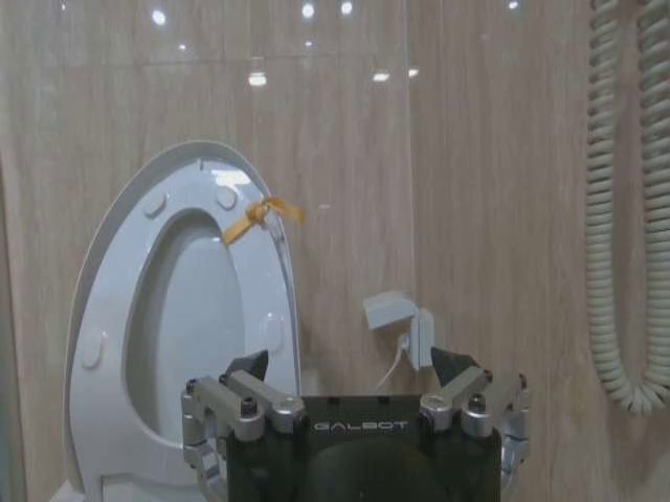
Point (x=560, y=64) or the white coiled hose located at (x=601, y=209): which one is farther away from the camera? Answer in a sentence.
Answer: From the camera's viewpoint, the farther of point (x=560, y=64) and the white coiled hose located at (x=601, y=209) is point (x=560, y=64).
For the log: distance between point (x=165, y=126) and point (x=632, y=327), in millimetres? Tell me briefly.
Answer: The distance separating point (x=165, y=126) and point (x=632, y=327) is roughly 953 millimetres.
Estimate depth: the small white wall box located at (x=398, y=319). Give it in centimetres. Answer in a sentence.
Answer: The distance from the camera to the small white wall box located at (x=398, y=319) is 77.8 centimetres.
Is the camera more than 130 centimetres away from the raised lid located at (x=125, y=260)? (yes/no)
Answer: no
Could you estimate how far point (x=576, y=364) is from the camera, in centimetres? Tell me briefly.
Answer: From the lens, point (x=576, y=364) is about 34.8 centimetres away.
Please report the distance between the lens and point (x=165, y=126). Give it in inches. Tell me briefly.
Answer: Looking through the camera, point (x=165, y=126) is about 34.3 inches away.
